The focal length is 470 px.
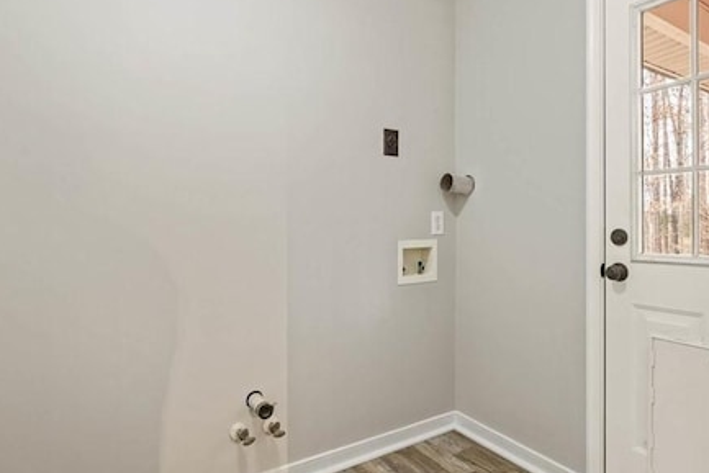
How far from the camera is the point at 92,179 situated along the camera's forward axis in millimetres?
1703

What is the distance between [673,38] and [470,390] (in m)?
1.82

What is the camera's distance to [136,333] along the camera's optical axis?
1772 mm

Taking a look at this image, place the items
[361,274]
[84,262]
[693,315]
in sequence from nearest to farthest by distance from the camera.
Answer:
1. [693,315]
2. [84,262]
3. [361,274]

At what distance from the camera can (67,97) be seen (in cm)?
167

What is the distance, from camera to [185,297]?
1.84m

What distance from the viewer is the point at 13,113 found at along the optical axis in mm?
1603

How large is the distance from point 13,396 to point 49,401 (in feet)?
0.31

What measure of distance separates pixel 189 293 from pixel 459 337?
1.39m

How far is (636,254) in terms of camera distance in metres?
1.61

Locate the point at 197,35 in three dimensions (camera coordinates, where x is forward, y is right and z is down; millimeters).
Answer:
(1857, -571, -750)

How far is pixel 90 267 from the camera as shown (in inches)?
67.2

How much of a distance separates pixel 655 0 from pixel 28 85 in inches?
82.8

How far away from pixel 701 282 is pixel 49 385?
216 centimetres

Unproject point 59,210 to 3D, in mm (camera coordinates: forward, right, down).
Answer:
(1664, -944, -83)

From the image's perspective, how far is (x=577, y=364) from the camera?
1.83 m

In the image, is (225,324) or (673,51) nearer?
(673,51)

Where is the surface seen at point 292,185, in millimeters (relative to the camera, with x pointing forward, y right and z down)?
(2038, -249, -212)

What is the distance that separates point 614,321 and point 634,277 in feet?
0.62

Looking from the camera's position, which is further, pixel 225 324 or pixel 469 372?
pixel 469 372

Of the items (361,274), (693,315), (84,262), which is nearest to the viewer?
(693,315)

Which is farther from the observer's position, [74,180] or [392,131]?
[392,131]

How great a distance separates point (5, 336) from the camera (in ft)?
5.24
